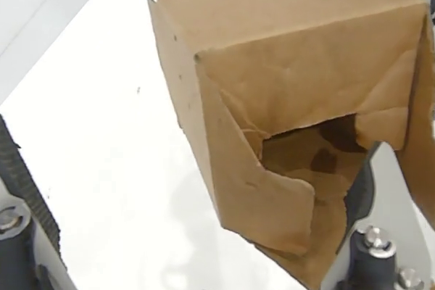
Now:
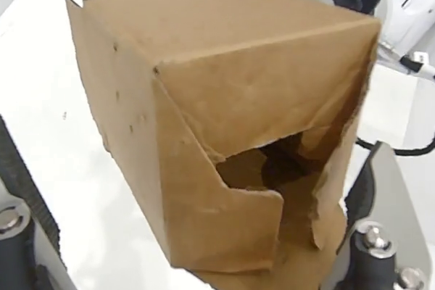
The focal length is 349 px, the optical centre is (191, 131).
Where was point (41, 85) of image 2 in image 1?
[120, 62]
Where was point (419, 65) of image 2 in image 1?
out of view
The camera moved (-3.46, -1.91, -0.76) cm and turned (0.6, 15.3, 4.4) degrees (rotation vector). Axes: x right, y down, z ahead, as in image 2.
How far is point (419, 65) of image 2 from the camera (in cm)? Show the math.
Match in image 1: out of view, so can't triangulate
Depth ~ 27.6 cm
